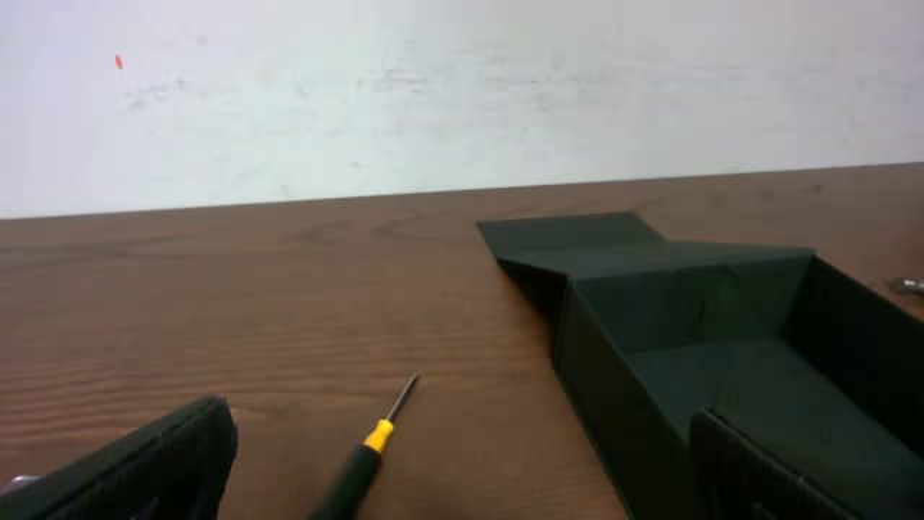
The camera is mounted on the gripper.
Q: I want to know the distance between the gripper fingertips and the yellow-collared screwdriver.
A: ~18.3 cm
